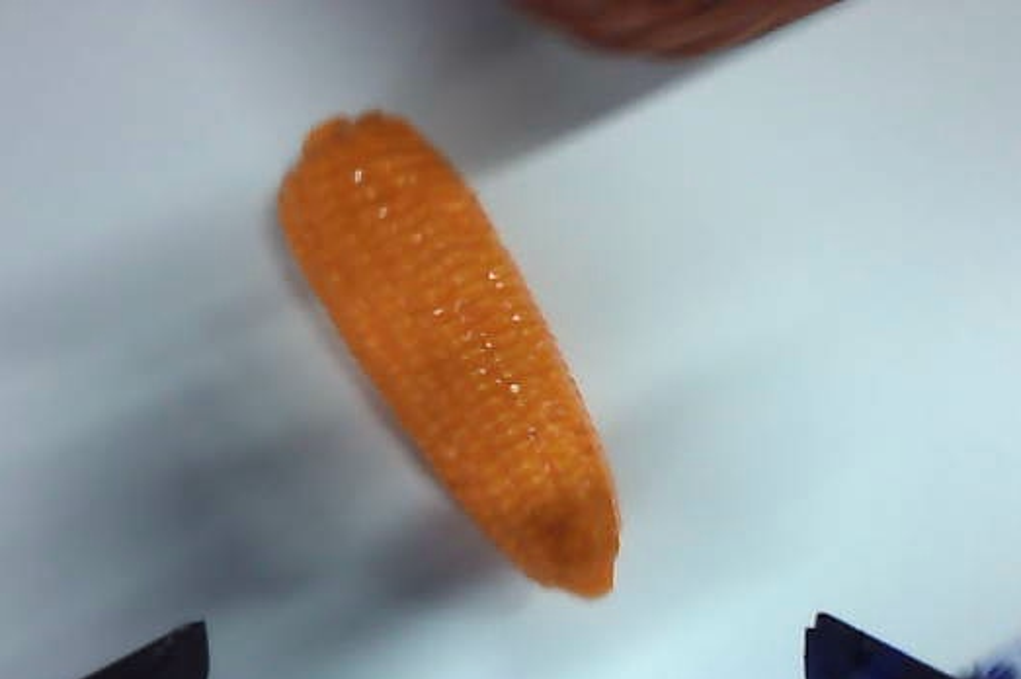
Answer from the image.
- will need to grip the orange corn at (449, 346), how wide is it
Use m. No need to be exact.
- 0.05 metres.
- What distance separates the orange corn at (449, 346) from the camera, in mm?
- 214 millimetres.
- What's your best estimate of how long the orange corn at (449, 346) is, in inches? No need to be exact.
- 6 inches.
